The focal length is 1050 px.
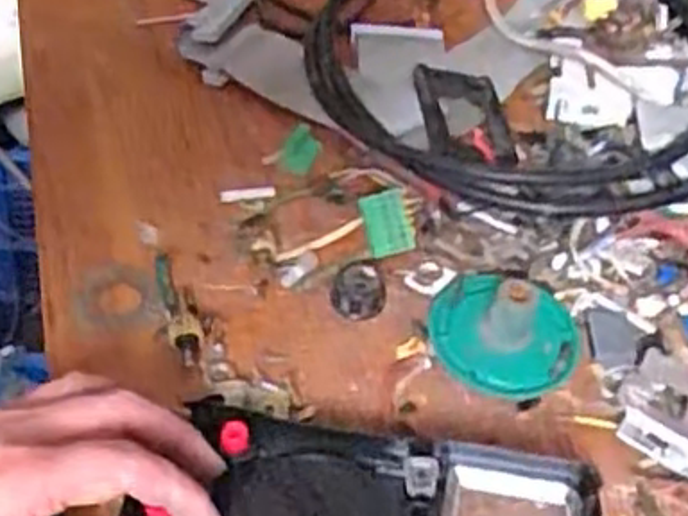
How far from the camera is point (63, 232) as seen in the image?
54.1cm

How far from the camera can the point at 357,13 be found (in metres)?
0.656

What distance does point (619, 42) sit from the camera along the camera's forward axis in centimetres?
62.0

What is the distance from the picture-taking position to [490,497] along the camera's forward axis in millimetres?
440

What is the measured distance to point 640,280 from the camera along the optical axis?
0.535 m

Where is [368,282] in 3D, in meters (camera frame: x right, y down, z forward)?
(0.011, 0.012, 0.510)

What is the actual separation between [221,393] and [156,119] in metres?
0.197

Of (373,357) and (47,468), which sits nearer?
(47,468)

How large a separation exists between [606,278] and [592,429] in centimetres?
8.9

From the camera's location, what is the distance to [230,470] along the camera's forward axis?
420 millimetres

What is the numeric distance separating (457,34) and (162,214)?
0.846 ft

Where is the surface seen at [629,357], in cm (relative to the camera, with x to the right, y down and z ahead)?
(13.1, 4.6, 49.6)

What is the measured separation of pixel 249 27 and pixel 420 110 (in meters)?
0.124

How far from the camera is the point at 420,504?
41.7 cm

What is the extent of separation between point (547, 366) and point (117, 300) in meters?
0.205

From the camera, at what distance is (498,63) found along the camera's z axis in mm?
649

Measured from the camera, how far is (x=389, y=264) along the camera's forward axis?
0.528 meters

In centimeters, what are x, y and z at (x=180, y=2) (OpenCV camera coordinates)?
(-10.5, -16.3, 66.2)

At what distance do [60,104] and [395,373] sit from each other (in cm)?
26.6
